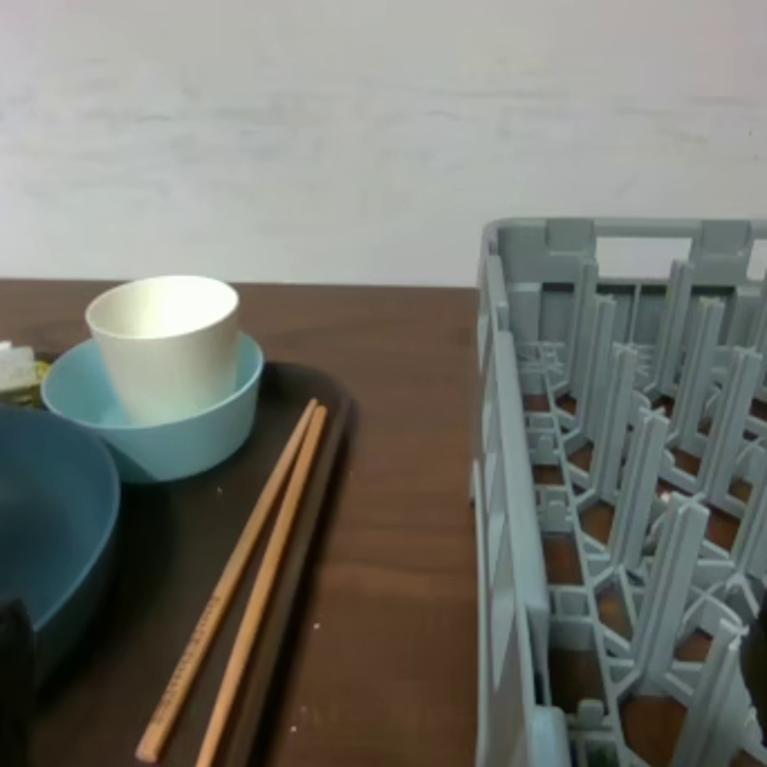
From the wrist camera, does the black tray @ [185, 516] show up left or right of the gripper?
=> Left, as far as I can tell.
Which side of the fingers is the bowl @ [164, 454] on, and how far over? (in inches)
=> Close to 4.3 in left.
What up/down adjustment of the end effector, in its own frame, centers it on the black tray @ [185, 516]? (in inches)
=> You'd move 5.5 in down.
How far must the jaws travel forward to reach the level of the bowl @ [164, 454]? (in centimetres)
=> 24.9 cm or so.
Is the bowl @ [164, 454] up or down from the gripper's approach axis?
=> Move the gripper down.
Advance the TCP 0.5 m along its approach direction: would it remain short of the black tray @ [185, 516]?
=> No
